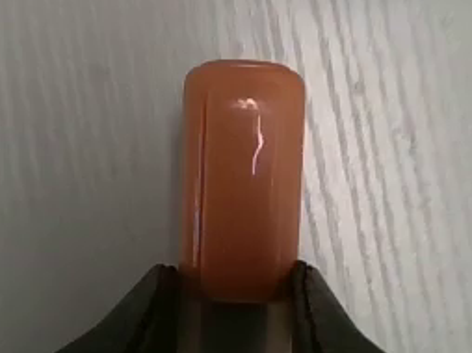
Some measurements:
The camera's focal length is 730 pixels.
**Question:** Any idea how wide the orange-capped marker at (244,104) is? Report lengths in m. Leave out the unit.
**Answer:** 0.024

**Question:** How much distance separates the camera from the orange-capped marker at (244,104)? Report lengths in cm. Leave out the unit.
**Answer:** 14.8

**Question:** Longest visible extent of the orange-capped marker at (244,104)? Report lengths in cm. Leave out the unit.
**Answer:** 4.9

